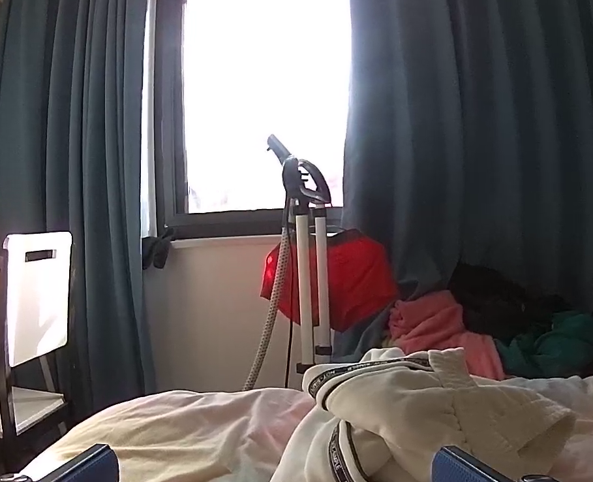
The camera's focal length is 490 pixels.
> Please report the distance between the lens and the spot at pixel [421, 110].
Approx. 165.8 centimetres.
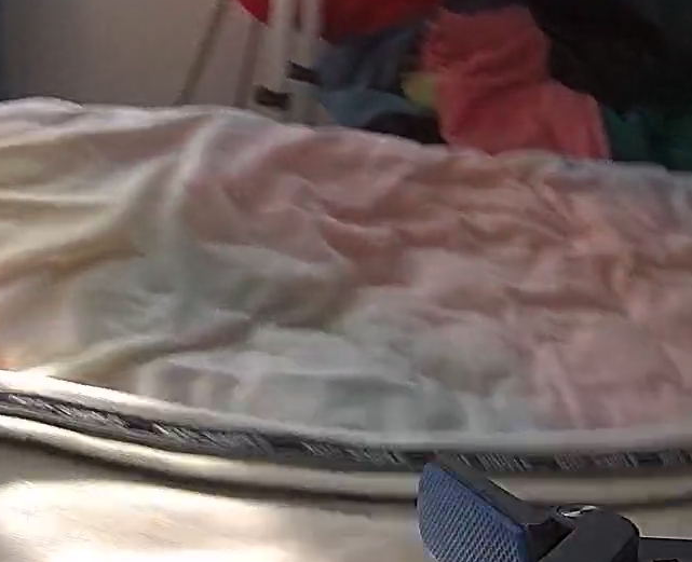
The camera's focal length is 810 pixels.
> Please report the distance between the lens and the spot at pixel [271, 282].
Approx. 45.1 centimetres.
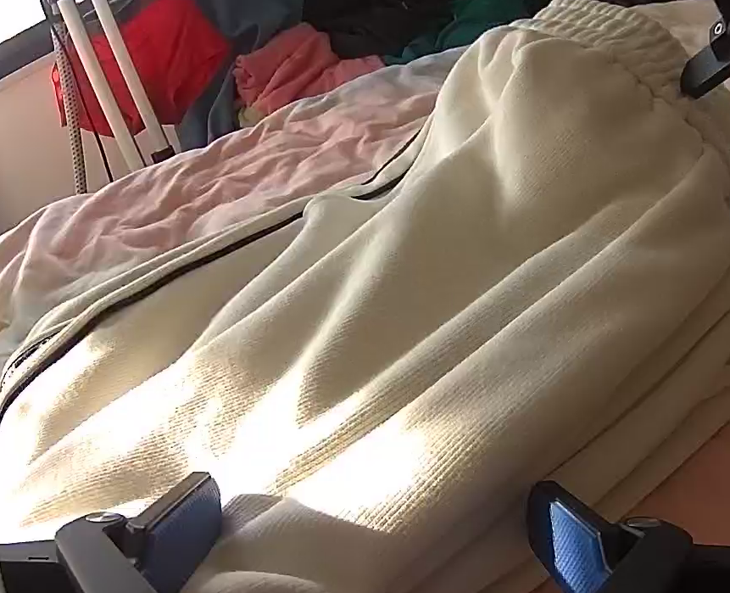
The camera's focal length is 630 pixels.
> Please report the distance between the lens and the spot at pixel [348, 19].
Approx. 136.3 centimetres.
